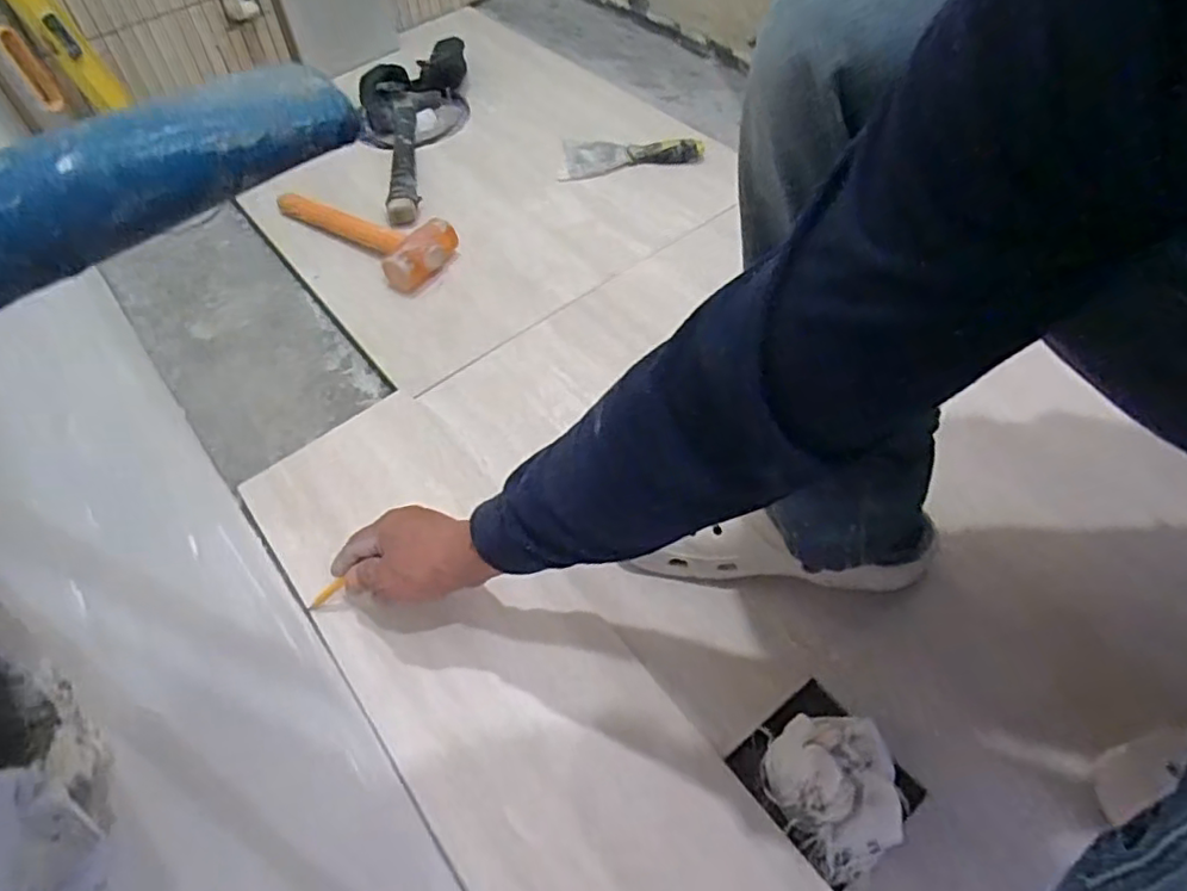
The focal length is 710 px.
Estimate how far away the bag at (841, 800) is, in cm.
50.1
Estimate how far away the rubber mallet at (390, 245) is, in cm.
94.2
